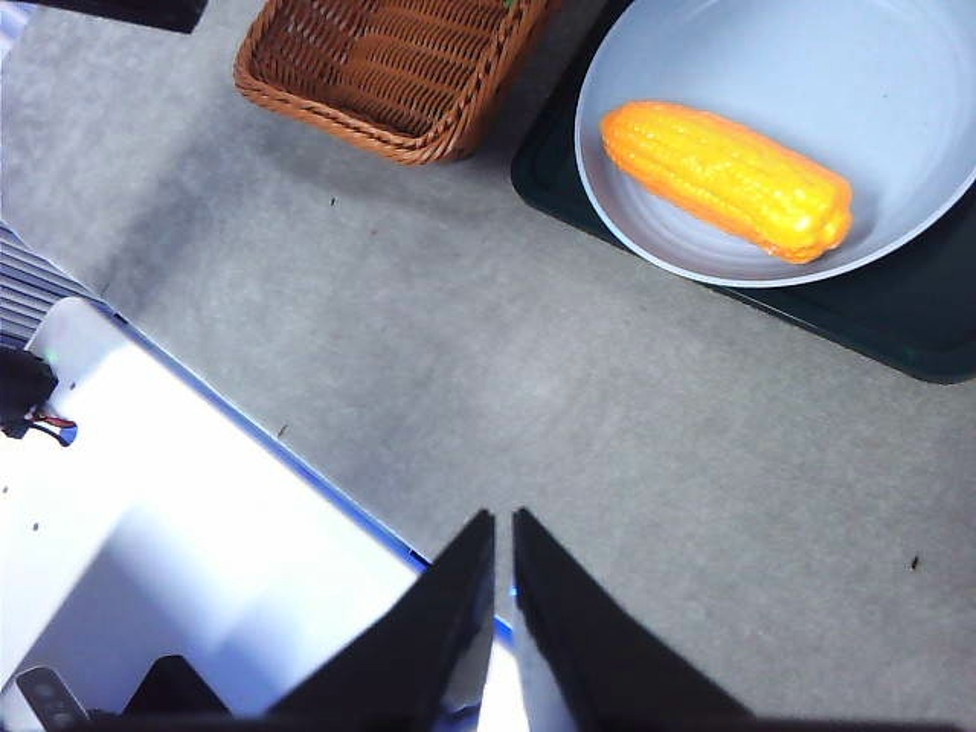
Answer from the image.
From one end to the other, the orange-yellow corn at (731, 179) is roughly 0.135m.
Measured across, the orange-yellow corn at (731, 179) comes to 0.047m.
The real-world distance between the brown wicker basket at (389, 69) and the light-blue plate at (854, 78) is approximately 0.285m.
